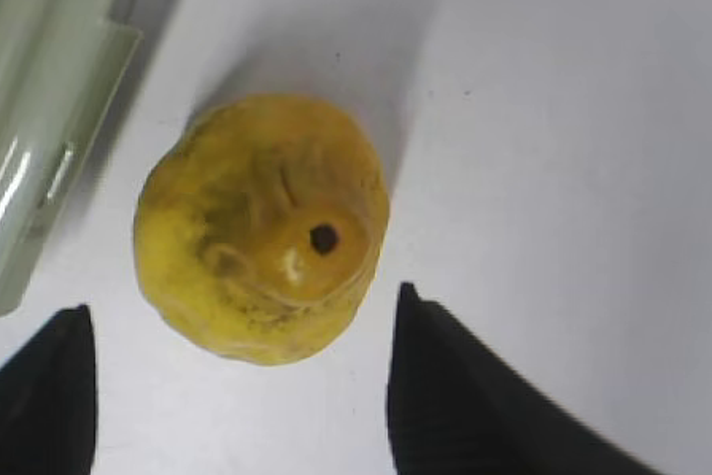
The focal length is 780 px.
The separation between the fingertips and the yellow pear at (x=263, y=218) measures 2in.
